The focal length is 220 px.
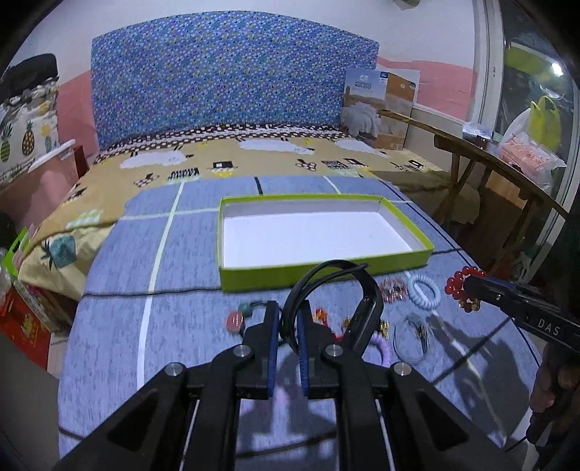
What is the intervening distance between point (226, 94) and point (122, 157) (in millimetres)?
713

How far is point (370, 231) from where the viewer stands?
0.335 m

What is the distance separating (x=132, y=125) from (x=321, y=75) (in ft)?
4.144

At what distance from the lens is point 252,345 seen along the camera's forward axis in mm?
82

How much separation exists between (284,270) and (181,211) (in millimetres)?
225

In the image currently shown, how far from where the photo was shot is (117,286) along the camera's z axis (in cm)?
20.3

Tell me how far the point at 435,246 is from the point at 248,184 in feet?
1.209

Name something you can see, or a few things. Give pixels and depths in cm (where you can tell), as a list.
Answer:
- disc hair tie (235, 321)
- tray (326, 270)
- coiled band (423, 292)
- bed (120, 290): 19.9 cm
- looped cord (410, 335)
- cardboard box (381, 104): 102.4 cm

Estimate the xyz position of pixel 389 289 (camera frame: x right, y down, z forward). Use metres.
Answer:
(0.121, 0.047, 0.241)

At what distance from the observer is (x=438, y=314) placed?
0.704ft

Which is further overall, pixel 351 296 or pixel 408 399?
pixel 351 296

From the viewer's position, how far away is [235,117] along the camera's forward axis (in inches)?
47.44

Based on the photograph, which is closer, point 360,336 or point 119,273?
point 360,336

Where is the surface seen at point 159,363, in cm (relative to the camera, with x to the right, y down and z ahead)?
(-10.9, 9.7, 15.0)

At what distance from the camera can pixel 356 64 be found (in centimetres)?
114.7

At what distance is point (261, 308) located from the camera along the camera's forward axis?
8.34 inches

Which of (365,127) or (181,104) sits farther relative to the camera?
(365,127)

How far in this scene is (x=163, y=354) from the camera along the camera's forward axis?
157 mm
